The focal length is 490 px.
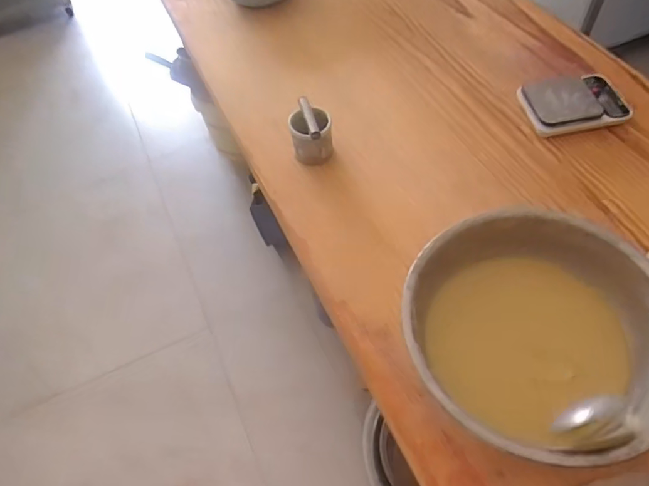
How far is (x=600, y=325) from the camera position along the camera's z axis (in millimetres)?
639

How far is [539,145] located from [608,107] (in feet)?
0.447

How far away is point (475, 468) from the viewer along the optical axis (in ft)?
1.996

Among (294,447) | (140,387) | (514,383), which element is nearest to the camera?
(514,383)

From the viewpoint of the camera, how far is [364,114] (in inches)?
37.44

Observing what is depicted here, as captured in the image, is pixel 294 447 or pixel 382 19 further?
pixel 294 447

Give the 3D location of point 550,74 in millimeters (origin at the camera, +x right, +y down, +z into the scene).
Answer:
(441, -329, 952)

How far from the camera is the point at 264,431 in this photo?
1.249 metres

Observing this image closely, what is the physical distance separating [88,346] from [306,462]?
2.785 ft

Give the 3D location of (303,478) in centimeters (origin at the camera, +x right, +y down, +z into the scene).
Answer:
(-4.9, 55.8, 115.8)

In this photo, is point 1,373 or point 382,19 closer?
point 382,19

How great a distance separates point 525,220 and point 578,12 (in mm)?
1143

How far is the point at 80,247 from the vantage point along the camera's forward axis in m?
1.712

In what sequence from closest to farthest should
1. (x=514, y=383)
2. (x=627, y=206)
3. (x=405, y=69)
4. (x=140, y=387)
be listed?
(x=514, y=383) → (x=627, y=206) → (x=405, y=69) → (x=140, y=387)

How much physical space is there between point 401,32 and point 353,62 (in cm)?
13.5

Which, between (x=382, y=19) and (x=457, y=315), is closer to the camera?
(x=457, y=315)

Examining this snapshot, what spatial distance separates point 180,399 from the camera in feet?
4.474

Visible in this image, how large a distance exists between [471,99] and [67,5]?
6.606ft

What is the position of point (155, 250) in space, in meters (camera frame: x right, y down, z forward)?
(-0.575, 0.027, 1.669)

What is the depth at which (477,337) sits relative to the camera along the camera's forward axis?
0.664 meters

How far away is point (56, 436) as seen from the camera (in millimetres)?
1369

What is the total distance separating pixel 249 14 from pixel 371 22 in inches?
11.23

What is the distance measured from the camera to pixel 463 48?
1019 mm
